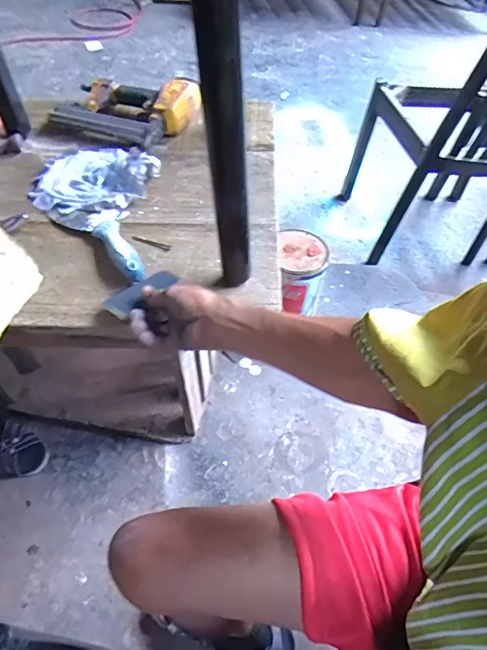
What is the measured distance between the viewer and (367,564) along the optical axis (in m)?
0.388

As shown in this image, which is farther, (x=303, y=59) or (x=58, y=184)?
(x=303, y=59)

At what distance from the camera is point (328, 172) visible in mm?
1851

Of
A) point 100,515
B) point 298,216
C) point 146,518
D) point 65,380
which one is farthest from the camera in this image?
point 298,216

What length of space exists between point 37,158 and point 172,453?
0.629 m

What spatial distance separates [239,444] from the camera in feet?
3.233

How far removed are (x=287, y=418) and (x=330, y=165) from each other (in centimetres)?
125.8

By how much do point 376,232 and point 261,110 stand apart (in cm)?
96.2

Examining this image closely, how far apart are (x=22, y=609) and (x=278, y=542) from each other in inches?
26.00

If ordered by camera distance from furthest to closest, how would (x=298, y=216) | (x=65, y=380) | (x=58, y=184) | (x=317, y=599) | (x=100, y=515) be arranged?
1. (x=298, y=216)
2. (x=65, y=380)
3. (x=100, y=515)
4. (x=58, y=184)
5. (x=317, y=599)

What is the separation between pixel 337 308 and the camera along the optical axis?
1246mm

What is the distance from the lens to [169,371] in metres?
1.048

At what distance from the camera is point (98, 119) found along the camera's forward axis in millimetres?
762

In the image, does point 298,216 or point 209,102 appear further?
point 298,216

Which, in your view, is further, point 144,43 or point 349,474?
point 144,43

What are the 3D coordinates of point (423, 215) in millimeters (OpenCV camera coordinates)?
(710, -432, 1773)

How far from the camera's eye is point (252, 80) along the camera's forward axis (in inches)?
85.39

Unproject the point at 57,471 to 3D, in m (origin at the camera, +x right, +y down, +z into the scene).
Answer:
(-0.393, 0.309, 0.951)

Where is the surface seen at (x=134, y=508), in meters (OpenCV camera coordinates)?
(-0.219, 0.370, 0.906)

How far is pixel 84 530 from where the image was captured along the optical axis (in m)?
0.884

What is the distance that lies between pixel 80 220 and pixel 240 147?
12.20 inches

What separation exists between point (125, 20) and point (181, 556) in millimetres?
2687

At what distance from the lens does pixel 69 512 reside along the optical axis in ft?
2.971
